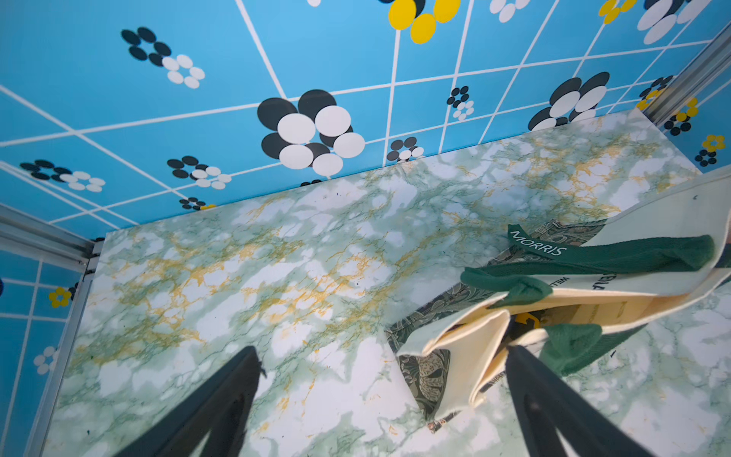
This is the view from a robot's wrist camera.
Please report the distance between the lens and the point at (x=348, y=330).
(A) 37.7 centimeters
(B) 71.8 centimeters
A
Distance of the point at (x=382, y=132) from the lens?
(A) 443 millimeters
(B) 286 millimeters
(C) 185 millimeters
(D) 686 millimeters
A
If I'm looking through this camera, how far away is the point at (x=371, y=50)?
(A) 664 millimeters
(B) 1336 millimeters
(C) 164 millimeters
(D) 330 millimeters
D
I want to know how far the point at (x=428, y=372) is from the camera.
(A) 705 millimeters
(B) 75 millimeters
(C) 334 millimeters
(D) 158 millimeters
C
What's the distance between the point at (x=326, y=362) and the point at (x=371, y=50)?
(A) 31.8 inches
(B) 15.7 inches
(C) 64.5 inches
B
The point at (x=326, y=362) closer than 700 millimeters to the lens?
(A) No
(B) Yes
B
